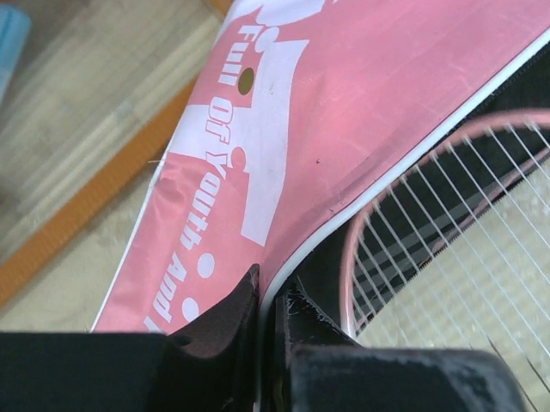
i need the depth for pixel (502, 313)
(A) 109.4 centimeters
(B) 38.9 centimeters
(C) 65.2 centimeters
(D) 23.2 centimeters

(D) 23.2 centimeters

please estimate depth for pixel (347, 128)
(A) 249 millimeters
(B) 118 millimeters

(B) 118 millimeters

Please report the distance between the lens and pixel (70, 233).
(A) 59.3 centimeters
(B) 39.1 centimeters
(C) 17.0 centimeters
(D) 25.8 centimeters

(D) 25.8 centimeters

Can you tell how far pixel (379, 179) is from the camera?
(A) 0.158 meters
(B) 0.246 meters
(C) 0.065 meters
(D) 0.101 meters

(D) 0.101 meters

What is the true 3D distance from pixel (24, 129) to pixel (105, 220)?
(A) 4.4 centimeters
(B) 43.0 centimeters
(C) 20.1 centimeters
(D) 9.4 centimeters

(D) 9.4 centimeters

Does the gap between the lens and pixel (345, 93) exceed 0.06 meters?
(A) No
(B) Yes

(B) Yes

